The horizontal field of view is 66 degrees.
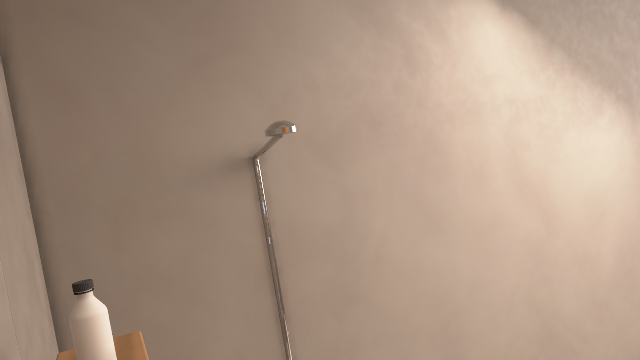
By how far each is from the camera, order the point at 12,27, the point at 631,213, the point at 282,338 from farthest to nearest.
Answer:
the point at 631,213 > the point at 282,338 > the point at 12,27

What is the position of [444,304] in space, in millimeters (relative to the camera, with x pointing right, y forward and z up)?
(440, 1759, -440)

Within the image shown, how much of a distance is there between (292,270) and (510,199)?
90.8cm

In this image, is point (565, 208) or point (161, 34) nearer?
point (161, 34)

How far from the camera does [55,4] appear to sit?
4.202 ft

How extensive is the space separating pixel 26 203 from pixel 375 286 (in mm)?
1041

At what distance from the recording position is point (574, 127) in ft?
6.676

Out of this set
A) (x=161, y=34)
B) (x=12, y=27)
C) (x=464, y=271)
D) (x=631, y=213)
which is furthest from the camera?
(x=631, y=213)

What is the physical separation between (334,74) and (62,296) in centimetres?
100.5

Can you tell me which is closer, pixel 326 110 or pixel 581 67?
pixel 326 110

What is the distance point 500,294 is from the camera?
1.863m

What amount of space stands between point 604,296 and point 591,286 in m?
0.092

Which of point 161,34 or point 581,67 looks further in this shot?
point 581,67

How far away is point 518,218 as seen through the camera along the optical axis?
1905 mm

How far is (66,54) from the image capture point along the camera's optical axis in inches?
50.75

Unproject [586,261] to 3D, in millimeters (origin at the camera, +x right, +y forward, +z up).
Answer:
(1098, 2051, -336)

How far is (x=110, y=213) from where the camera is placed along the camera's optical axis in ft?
4.349

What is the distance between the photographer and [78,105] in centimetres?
129.9

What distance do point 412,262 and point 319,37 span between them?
2.664ft

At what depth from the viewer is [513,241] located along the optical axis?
6.211 ft

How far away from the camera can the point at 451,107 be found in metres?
1.785

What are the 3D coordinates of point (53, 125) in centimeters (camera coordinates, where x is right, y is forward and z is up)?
(-68.3, 127.5, 14.0)

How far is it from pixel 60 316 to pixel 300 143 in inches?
31.84
